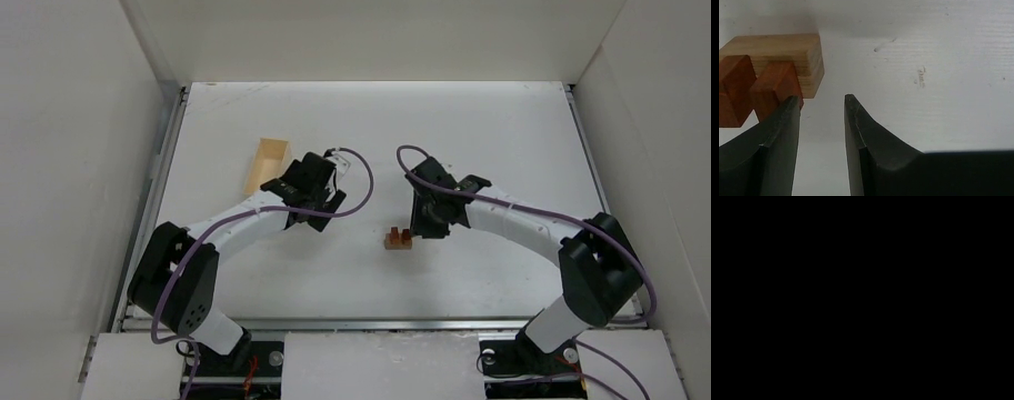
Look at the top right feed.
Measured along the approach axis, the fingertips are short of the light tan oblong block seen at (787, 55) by 0.03 m.
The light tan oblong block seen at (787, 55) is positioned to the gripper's left.
